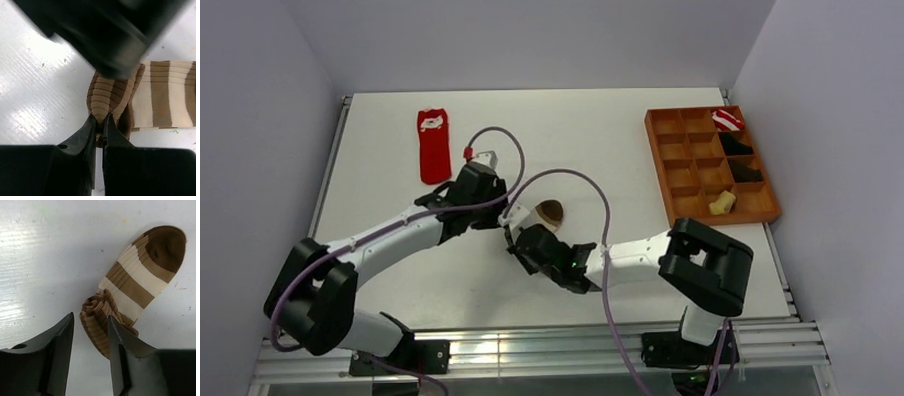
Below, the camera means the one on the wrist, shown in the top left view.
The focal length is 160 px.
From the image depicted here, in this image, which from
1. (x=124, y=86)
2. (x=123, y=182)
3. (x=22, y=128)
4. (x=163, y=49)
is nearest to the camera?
(x=123, y=182)

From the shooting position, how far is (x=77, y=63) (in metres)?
0.18

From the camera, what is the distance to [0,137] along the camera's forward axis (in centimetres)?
16.7

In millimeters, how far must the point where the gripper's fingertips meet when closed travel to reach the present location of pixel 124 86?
36

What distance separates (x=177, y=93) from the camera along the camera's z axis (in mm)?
189

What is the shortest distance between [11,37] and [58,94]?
0.08 metres

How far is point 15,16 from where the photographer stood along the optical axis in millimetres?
178

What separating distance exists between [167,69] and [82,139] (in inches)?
5.71

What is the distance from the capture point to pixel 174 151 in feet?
0.11

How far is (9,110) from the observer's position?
17.0 cm

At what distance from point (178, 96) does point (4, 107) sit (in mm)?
195

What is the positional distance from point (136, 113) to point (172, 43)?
0.325 feet

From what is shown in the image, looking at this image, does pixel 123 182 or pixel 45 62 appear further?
pixel 45 62

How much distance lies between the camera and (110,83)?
146mm

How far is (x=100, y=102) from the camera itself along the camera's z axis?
0.462ft

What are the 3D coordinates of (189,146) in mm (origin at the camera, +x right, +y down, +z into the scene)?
(110, 58, 186)

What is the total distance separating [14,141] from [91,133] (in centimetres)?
11.1

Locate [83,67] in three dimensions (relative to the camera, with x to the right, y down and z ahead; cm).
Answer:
(-1.6, -3.4, 18.1)

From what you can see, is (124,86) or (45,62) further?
(45,62)

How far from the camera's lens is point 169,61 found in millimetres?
186

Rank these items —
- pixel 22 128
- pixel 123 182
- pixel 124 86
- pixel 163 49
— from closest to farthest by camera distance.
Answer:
pixel 123 182, pixel 124 86, pixel 22 128, pixel 163 49

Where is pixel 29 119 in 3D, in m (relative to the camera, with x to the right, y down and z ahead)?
(-0.071, 0.023, 0.171)

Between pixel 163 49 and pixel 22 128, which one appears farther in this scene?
pixel 163 49

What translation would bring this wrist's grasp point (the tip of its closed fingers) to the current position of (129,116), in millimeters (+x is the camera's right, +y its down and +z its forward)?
(30, 2, 21)

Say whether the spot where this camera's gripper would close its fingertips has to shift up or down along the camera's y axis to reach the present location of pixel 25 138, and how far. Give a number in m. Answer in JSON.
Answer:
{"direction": "down", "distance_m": 0.024}

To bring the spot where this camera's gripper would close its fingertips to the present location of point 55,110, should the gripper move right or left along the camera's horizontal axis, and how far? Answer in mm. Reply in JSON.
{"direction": "left", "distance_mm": 49}
